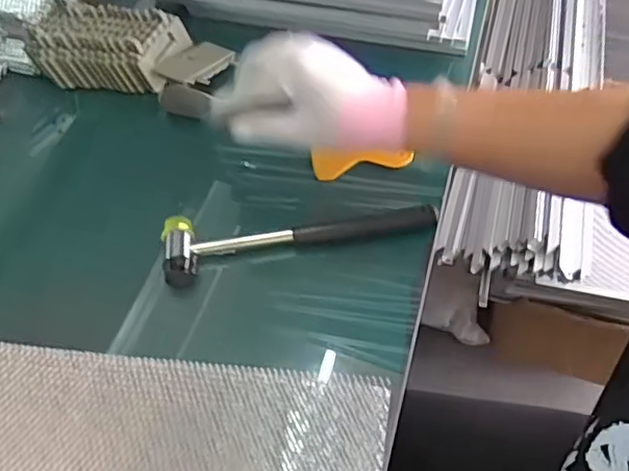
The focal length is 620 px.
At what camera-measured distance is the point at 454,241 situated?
2.434 feet

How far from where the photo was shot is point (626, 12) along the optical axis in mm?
1449

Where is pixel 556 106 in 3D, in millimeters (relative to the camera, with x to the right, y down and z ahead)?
(195, -104, 476)

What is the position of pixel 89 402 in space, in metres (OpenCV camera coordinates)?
(-0.167, 0.127, 0.498)

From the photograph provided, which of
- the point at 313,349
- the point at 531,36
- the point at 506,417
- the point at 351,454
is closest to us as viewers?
the point at 351,454

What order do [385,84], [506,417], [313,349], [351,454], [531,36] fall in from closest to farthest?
[351,454]
[385,84]
[506,417]
[531,36]
[313,349]

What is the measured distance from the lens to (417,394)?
2.184 feet

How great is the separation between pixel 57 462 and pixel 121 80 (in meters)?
0.390

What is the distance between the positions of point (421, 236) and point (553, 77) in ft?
1.501

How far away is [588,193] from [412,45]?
30.2 centimetres

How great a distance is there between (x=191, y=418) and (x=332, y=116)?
258 mm

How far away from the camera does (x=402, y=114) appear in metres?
0.508

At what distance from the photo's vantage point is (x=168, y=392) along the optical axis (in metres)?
0.494

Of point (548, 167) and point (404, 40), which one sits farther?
point (404, 40)

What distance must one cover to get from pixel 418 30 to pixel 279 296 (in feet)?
2.016

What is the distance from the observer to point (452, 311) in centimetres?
119.8

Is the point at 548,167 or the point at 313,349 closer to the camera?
the point at 548,167

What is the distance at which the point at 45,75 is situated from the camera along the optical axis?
71.3 cm

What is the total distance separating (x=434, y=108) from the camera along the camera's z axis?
502 millimetres

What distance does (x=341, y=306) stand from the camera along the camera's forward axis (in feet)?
3.740

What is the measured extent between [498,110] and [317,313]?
29.85 inches

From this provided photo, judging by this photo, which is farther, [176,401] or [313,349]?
[313,349]

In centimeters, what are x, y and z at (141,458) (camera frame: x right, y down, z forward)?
(-12.2, 16.1, 47.1)
